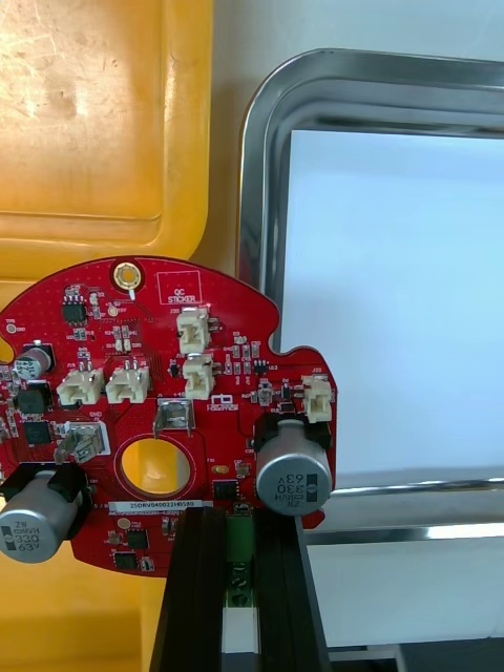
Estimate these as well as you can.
distance from the spot at pixel (70, 118) to the tray at pixel (255, 210) ... 9.9 centimeters
the tray at pixel (255, 210) range from camera ... 18.6 centimeters
the spot at pixel (70, 118) distance from lens ... 19.3 centimeters
distance from the spot at pixel (378, 585) to the spot at pixel (56, 34) ... 38.9 centimeters
closer to camera (the spot at pixel (56, 34) vs the spot at pixel (481, 359)) ... the spot at pixel (56, 34)
the spot at pixel (185, 155) vs the spot at pixel (452, 474) nearer ... the spot at pixel (185, 155)
